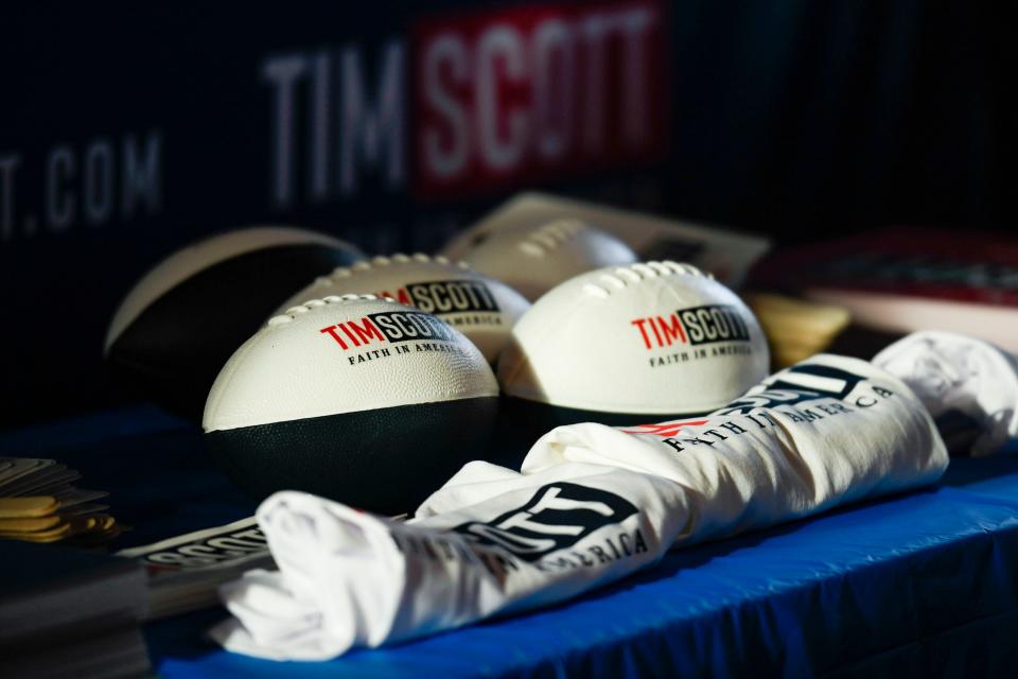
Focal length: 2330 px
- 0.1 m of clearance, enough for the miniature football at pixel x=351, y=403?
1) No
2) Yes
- 1
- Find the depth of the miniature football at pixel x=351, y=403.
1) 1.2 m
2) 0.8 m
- 1
